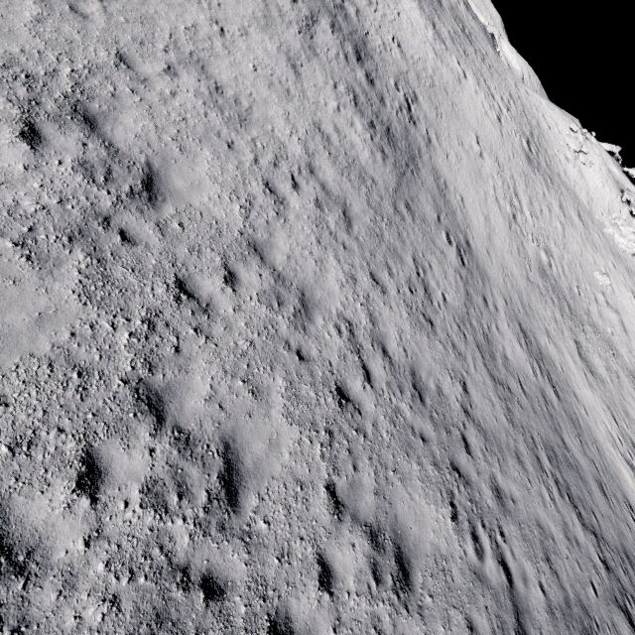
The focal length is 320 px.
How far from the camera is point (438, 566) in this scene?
22.8ft

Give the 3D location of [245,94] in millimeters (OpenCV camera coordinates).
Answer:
(-2149, -6654, 9484)

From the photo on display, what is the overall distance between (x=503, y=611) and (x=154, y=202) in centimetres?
1213

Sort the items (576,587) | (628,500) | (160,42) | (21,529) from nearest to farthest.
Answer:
1. (21,529)
2. (160,42)
3. (576,587)
4. (628,500)

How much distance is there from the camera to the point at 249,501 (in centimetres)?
527

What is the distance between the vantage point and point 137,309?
5.46m

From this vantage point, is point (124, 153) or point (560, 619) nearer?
point (124, 153)

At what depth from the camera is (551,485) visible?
1138 cm

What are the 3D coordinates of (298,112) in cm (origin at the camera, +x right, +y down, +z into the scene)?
(-65, -691, 1071)

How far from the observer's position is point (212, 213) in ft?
23.8

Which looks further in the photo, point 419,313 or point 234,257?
point 419,313

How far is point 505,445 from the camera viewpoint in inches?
421

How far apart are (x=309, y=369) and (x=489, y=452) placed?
23.0ft

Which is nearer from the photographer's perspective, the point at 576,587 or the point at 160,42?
the point at 160,42

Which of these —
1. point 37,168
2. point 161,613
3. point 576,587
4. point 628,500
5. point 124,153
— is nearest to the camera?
point 161,613

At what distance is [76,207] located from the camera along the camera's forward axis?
5535mm

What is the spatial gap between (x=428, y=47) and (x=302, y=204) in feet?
71.3

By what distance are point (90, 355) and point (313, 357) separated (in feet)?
13.7

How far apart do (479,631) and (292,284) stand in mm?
8726

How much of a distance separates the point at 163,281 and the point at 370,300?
567cm

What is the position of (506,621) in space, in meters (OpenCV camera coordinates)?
(4.42, 7.12, 7.43)

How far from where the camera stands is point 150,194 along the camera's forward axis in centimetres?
650

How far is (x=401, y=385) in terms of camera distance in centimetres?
874
